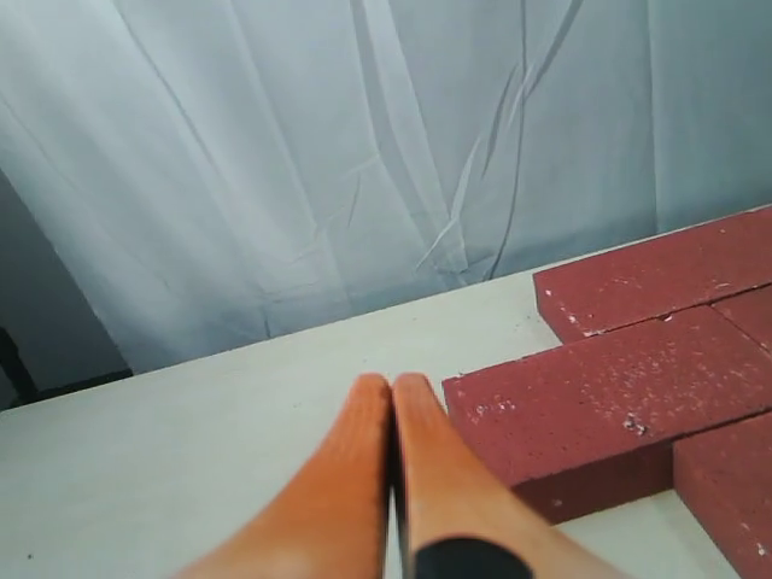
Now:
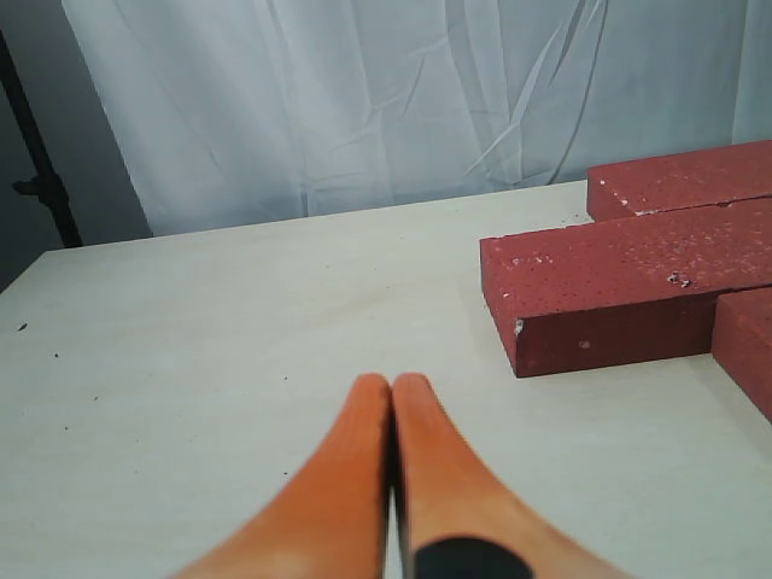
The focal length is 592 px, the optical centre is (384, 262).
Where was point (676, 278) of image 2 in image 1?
[632, 423]
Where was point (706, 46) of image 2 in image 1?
[625, 132]
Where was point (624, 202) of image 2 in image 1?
[572, 319]
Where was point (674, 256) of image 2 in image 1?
[627, 392]
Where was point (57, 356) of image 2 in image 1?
[30, 557]
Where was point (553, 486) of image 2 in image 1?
out of view
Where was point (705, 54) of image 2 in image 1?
[625, 139]
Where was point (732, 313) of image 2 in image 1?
[689, 465]
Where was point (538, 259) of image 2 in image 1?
[501, 406]
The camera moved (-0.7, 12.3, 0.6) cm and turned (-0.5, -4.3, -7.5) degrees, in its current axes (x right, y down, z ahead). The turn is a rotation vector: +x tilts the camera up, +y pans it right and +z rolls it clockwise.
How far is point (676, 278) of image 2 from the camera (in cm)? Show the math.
Same point in image 1: (632, 423)
Lens distortion: small
Corrected for the turn = (632, 423) rotated by (0.5, 4.3, 7.5) degrees = (661, 458)
Parallax in y = 458 - 278 = 180 px
Pixels from centre = 458 - 262 = 196 px
Depth = (focal length * move down - pixels from centre * move ahead) / parallax = (592 * 12.3 - 196 * 0.6) / 180 = (7281.6 - 117.6) / 180 = 7164 / 180 = 39.8 cm
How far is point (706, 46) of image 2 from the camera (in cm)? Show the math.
Same point in image 1: (625, 132)
Lens distortion: small
Corrected for the turn = (625, 132) rotated by (0.5, 4.3, 7.5) degrees = (695, 159)
Parallax in y = 159 - 46 = 113 px
Pixels from centre = 159 - 262 = -103 px
Depth = (focal length * move down - pixels from centre * move ahead) / parallax = (592 * 12.3 - (-103) * 0.6) / 113 = (7281.6 - (-61.8)) / 113 = 7343.4 / 113 = 65.0 cm
